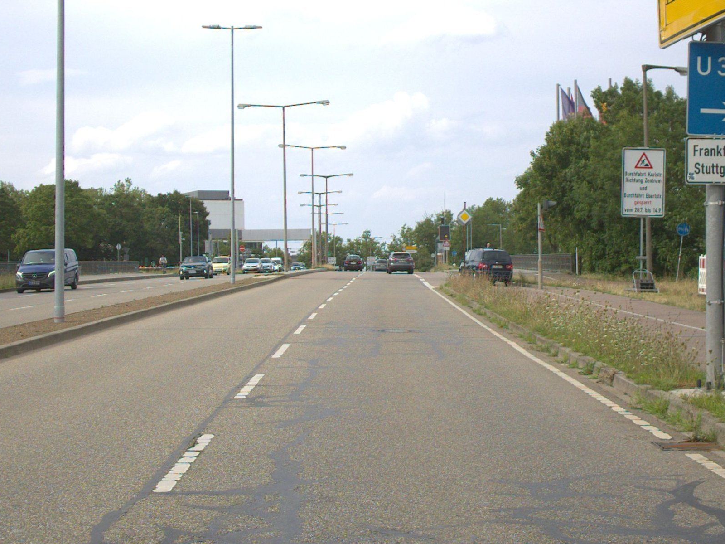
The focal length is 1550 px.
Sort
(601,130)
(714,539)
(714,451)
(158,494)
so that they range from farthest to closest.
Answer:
(601,130) → (714,451) → (158,494) → (714,539)

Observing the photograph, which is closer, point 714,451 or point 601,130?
point 714,451

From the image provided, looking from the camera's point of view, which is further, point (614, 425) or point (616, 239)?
point (616, 239)

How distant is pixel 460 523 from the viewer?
8539mm

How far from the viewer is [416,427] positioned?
12921mm

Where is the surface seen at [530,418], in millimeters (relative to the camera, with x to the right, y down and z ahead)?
(1483, 1281, 13692)

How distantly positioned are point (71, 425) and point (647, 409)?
5332 millimetres

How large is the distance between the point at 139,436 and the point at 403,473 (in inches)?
108

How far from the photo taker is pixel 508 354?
72.2 ft

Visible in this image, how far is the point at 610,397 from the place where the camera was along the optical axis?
15714mm

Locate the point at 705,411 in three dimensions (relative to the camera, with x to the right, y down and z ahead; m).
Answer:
(2.69, 1.09, 12.23)

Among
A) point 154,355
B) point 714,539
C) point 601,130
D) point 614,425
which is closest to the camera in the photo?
point 714,539

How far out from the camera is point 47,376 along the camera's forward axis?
57.7 ft

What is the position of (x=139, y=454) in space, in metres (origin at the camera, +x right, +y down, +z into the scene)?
(-1.60, 1.30, 11.13)

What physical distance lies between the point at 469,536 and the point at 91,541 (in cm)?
195

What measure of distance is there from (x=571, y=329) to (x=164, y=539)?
15.0 metres

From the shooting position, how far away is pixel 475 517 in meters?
8.71

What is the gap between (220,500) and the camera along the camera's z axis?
30.1ft

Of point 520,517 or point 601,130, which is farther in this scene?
point 601,130

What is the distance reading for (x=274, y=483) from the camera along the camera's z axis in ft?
32.4

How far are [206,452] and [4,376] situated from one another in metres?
7.03

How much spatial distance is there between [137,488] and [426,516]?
1959mm

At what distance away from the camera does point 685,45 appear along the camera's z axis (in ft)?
49.3
